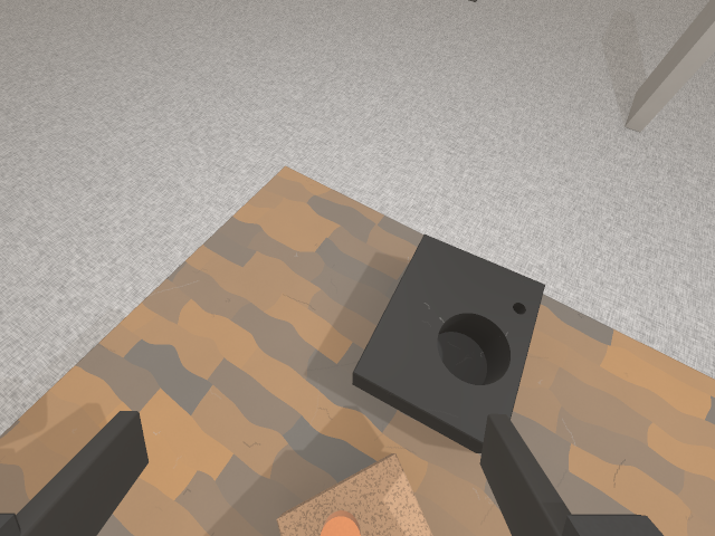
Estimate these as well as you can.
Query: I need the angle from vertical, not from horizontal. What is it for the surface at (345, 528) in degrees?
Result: 90 deg
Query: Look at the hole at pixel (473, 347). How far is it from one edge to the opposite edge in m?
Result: 0.031 meters
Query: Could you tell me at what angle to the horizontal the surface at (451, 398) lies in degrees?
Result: 0 deg
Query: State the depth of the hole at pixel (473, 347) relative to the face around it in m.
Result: 0.027 meters
